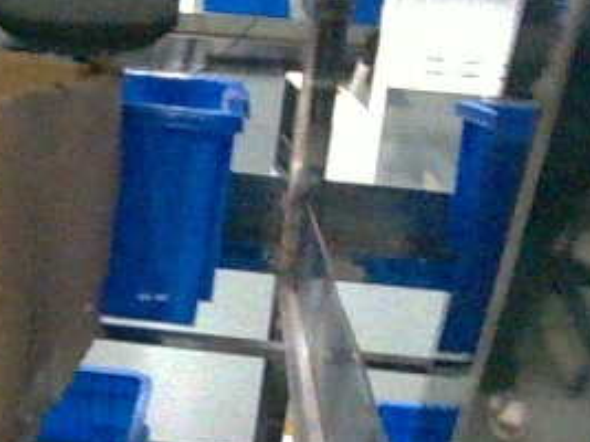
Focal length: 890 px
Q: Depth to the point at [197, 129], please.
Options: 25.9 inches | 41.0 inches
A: 25.9 inches
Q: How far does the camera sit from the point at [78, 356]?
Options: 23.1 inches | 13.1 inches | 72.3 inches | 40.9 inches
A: 23.1 inches
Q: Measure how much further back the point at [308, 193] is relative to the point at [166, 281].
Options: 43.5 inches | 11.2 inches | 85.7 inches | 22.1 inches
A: 11.2 inches
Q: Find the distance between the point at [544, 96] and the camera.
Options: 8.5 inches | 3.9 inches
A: 8.5 inches
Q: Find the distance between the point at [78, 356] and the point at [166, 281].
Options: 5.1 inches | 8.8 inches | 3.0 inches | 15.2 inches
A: 5.1 inches
